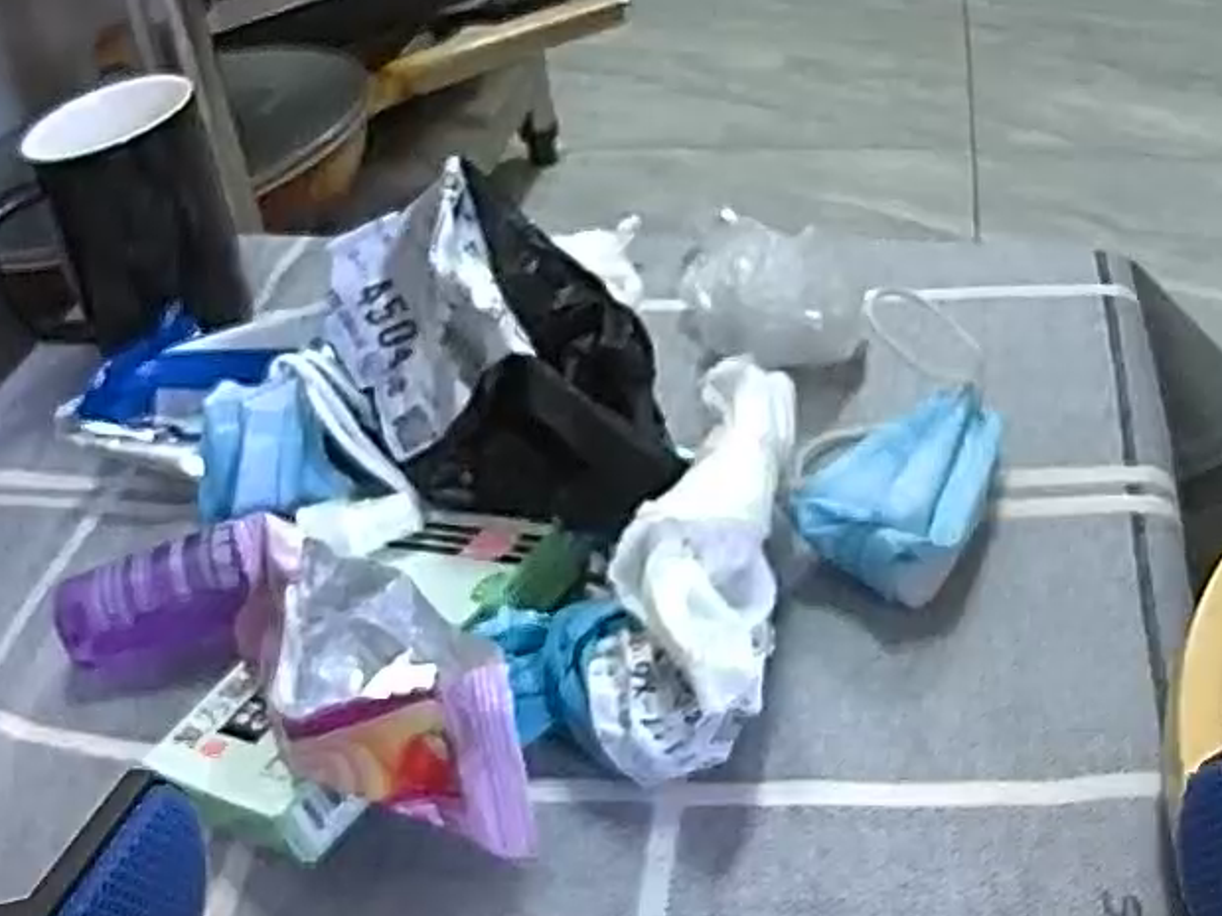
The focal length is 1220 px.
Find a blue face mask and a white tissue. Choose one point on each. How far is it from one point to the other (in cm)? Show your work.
Blue face mask: pixel (897, 498), depth: about 35.9 cm
White tissue: pixel (689, 561), depth: about 30.9 cm
Difference across the image: about 6.3 cm
Depth difference = 35.9 - 30.9 = 5.0 cm
Distance = sqrt(difference across the image^2 + depth difference^2) = sqrt(6.3^2 + 5.0^2) = 8.0 cm
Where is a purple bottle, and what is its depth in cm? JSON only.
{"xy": [162, 607], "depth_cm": 35.4}
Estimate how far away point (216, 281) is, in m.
0.513
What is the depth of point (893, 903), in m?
0.282
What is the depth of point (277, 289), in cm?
55.5
